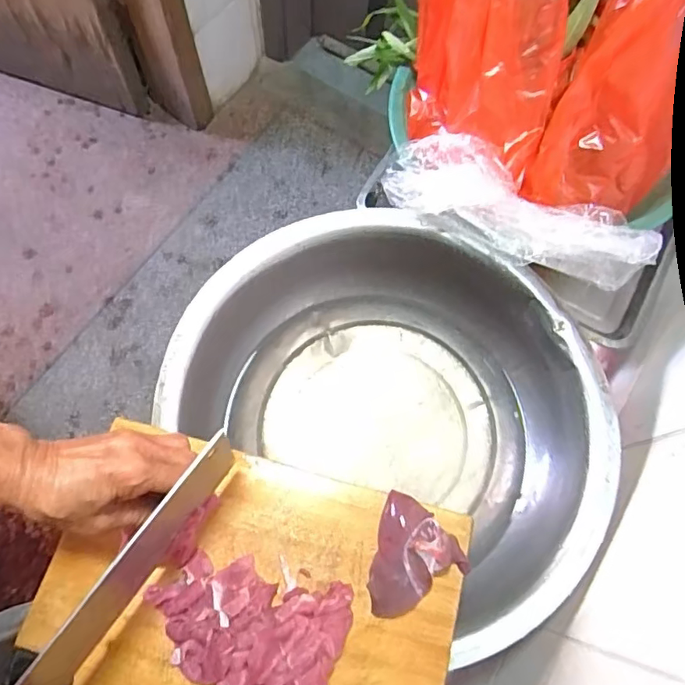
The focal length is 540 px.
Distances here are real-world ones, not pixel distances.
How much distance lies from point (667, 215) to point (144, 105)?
128.9 centimetres

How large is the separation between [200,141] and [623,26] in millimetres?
1114

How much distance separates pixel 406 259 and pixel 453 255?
2.17 inches

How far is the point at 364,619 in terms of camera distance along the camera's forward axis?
436mm

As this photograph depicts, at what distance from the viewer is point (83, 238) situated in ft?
4.299

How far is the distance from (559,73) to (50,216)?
3.933ft

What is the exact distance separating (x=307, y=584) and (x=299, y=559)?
0.020m

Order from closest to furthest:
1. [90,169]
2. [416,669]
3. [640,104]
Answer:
1. [416,669]
2. [640,104]
3. [90,169]

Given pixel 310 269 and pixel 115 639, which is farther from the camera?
pixel 310 269

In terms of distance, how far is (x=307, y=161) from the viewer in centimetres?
141.0

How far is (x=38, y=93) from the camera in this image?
4.733ft

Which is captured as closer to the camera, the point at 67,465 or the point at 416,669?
the point at 67,465

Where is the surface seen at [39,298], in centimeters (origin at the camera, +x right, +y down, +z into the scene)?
(-71.1, -10.3, 127.3)

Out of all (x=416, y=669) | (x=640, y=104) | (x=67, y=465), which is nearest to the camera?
(x=67, y=465)

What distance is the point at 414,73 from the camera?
662mm

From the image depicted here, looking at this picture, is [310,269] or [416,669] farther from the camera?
[310,269]

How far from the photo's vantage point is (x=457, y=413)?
0.637 m

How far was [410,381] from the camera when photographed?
2.120 ft

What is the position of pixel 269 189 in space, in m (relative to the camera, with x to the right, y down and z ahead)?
(-0.185, -0.388, 1.373)

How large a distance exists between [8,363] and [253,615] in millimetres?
1004

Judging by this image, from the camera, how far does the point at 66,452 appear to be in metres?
0.383

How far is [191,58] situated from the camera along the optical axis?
1.285 metres

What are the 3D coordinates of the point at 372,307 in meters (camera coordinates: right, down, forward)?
(0.037, -0.043, 0.661)
